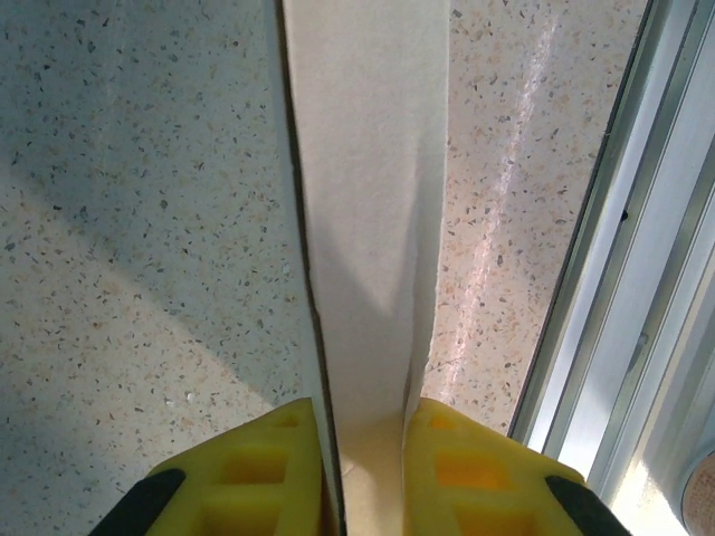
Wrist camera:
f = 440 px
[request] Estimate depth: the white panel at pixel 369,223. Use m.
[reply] 0.066
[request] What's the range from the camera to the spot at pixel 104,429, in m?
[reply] 0.218
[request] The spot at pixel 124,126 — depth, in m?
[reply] 0.190
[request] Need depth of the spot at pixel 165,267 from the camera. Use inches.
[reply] 8.0
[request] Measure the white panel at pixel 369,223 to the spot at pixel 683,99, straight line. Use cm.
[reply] 20.7
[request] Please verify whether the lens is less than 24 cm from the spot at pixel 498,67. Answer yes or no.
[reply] yes
